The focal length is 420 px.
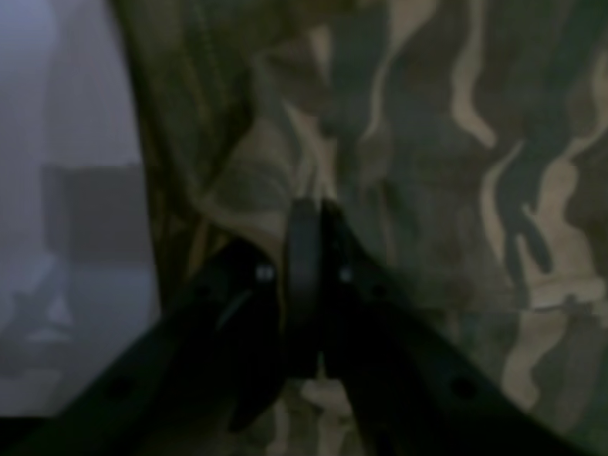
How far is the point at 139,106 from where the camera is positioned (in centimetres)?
13.5

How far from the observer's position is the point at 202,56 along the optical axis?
12.7 centimetres

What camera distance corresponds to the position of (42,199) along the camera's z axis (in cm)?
15.1

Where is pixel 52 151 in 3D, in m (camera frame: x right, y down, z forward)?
(-0.087, -0.026, 0.145)

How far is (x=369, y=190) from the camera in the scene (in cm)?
13.9

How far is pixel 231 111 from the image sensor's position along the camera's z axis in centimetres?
13.2

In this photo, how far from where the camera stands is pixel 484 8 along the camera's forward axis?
5.08 inches

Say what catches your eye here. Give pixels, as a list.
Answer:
- t-shirt [528,161]

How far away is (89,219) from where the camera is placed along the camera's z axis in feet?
0.499

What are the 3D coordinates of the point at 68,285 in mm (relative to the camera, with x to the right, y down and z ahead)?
(-92, 23, 161)

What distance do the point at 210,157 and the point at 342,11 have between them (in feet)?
0.191

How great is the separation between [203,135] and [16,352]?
0.128 m

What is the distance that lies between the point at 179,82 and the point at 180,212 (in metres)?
0.041

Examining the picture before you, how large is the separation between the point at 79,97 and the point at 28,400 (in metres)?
0.136

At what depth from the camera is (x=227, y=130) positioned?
133mm
